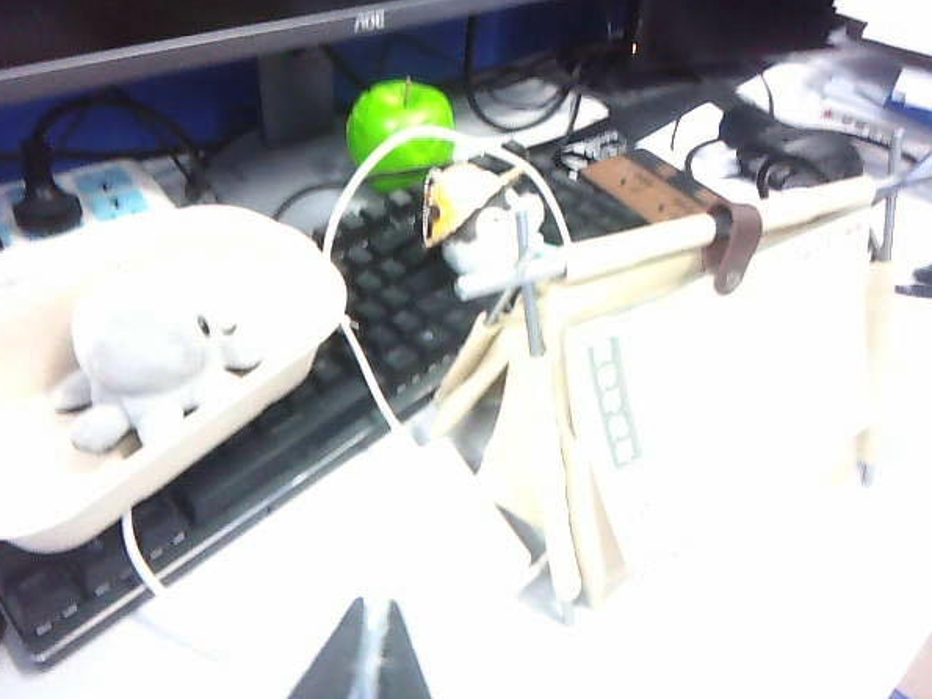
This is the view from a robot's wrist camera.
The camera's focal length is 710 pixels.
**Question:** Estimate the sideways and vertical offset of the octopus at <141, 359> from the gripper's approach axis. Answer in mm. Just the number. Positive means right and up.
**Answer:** [-116, -74]

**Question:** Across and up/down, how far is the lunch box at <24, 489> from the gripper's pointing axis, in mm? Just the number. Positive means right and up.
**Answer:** [-165, -123]

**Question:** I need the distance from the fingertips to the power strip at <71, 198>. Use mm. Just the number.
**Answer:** 437

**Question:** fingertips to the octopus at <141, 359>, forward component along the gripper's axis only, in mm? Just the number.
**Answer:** 181

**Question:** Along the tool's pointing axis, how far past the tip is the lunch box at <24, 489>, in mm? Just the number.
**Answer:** 159

